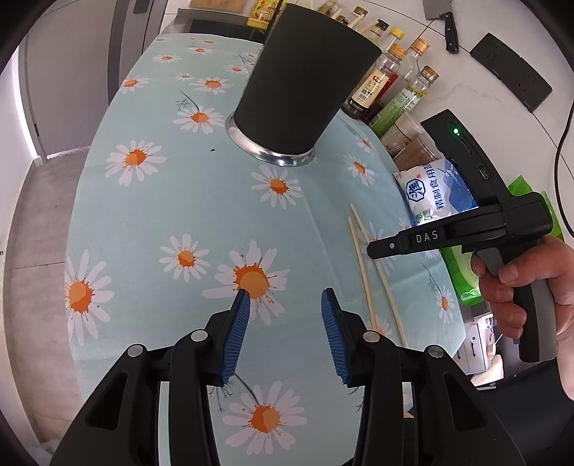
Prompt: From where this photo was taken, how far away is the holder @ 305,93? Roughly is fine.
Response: 168 millimetres

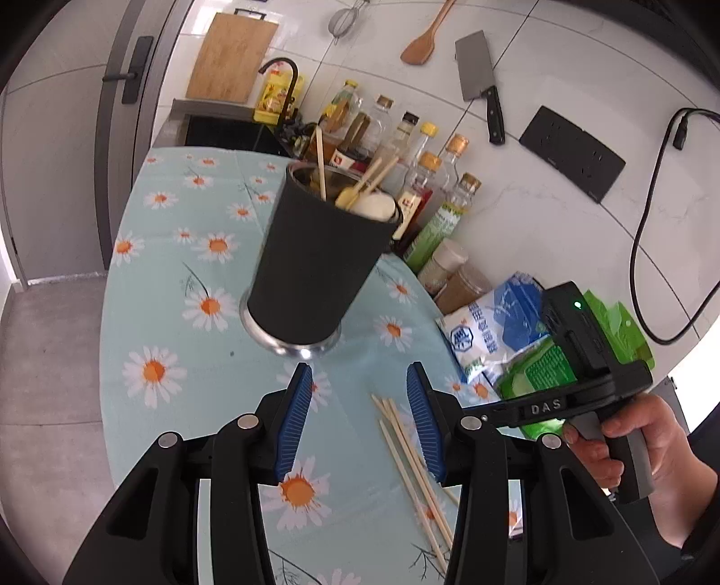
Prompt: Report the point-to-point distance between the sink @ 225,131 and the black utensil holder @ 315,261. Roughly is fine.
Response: 979 millimetres

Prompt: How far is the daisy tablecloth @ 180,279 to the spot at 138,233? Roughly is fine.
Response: 113 millimetres

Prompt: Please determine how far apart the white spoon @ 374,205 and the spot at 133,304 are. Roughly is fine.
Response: 264 millimetres

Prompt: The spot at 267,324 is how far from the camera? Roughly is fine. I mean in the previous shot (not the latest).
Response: 154 millimetres

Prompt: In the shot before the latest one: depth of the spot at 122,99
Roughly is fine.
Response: 184 millimetres

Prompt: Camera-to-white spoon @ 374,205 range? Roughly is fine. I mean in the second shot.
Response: 237 millimetres

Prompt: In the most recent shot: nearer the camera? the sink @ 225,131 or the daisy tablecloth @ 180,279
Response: The daisy tablecloth

